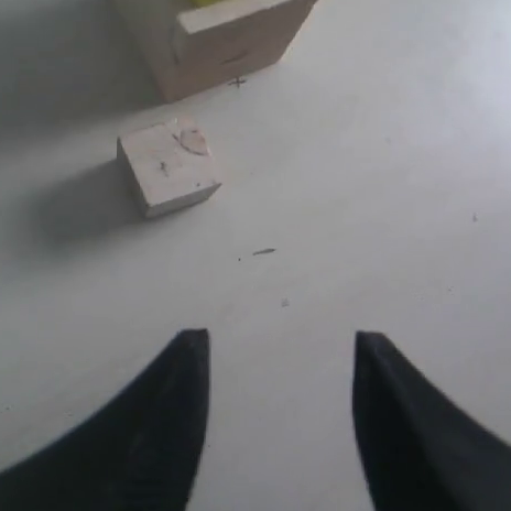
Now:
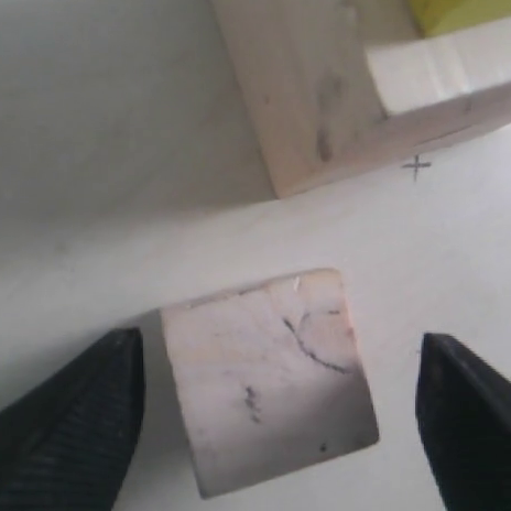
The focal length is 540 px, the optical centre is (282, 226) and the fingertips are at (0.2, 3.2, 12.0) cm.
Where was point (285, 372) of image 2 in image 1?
[176, 156]
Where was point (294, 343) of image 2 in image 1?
[178, 144]
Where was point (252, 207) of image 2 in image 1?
[155, 108]
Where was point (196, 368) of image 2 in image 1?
[137, 155]
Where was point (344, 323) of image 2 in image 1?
[199, 135]
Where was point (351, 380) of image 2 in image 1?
[206, 158]
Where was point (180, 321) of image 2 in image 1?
[127, 137]
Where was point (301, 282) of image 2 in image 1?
[177, 120]
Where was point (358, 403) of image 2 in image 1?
[210, 167]
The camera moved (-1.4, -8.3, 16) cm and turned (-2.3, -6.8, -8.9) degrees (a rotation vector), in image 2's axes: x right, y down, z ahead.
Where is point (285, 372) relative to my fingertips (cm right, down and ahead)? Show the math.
Match in image 1: (176, 156)
Lens distortion: small
Without the rotation = (176, 156) rotated by (2.3, 6.8, 8.9) degrees = (254, 125)
Shift in y = 125 − 372 = -247 px
Pixels from centre = 125 − 226 = -101 px
Depth = (focal length × move down − pixels from centre × move ahead) ÷ shift = (540 × (-8.3) − (-101) × 16) ÷ (-247) = (-4482 − (-1616)) ÷ (-247) = -2866 ÷ (-247) = 11.6 cm
Right of the camera = (x − centre x) × depth ÷ focal length = (285 − 282) × 11.6 ÷ 540 = 0.1 cm
Down from the camera = (y − centre y) × depth ÷ focal length = (372 − 226) × 11.6 ÷ 540 = 3.1 cm
From the fingertips = (right, down, depth) − fingertips = (0.1, 3.1, 11.6) − (0.2, 3.2, 12.0) = (-0.1, -0.1, -0.4) cm
Is that point where the fingertips would close? yes
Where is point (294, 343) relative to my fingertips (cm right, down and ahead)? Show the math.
Match in image 1: (178, 144)
Lens distortion: small
Without the rotation = (178, 144) rotated by (2.3, 6.8, 8.9) degrees = (258, 113)
Shift in y = 113 − 343 = -230 px
Pixels from centre = 113 − 226 = -113 px
Depth = (focal length × move down − pixels from centre × move ahead) ÷ shift = (540 × (-8.3) − (-113) × 16) ÷ (-230) = (-4482 − (-1808)) ÷ (-230) = -2674 ÷ (-230) = 11.6 cm
Right of the camera = (x − centre x) × depth ÷ focal length = (294 − 282) × 11.6 ÷ 540 = 0.3 cm
Down from the camera = (y − centre y) × depth ÷ focal length = (343 − 226) × 11.6 ÷ 540 = 2.5 cm
From the fingertips = (right, down, depth) − fingertips = (0.3, 2.5, 11.6) − (0.2, 3.2, 12.0) = (0.1, -0.7, -0.4) cm
Is that point where the fingertips would close? yes
